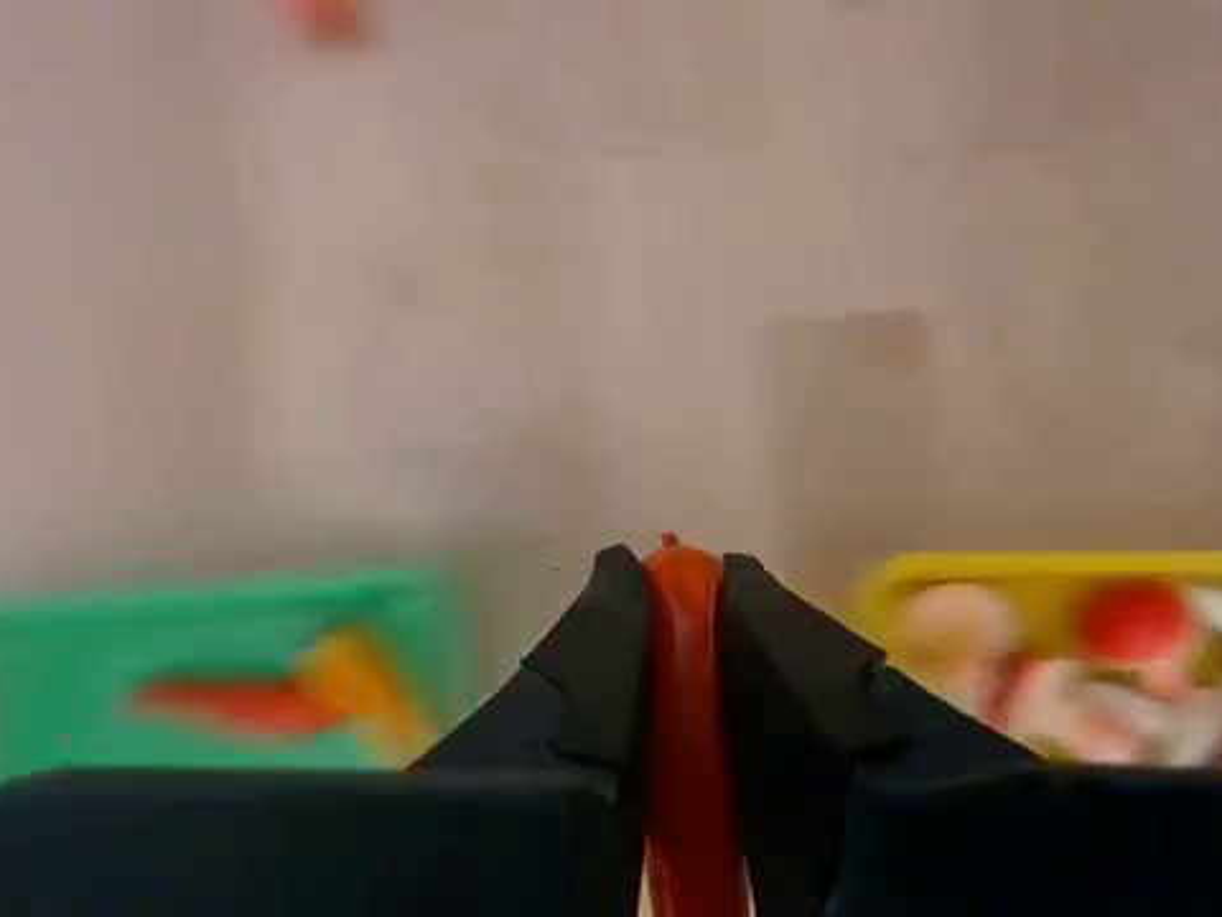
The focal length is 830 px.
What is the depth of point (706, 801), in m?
0.08
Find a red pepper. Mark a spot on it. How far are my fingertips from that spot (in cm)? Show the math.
Where the fingertips would meet: at (683, 611), depth ≈ 11.0 cm
Red pepper: at (258, 709), depth ≈ 22.2 cm
Forward = object depth − fingertip depth = 22.2 − 11.0 = 11.2 cm
Right of the fingertips ≈ -10.4 cm
Down from the fingertips ≈ 4.6 cm
Distance = √(forward² + right² + down²) = √(11.2² + (-10.4)² + 4.6²) = 16.0 cm
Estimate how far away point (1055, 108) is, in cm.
23.8
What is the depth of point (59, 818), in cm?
3.5
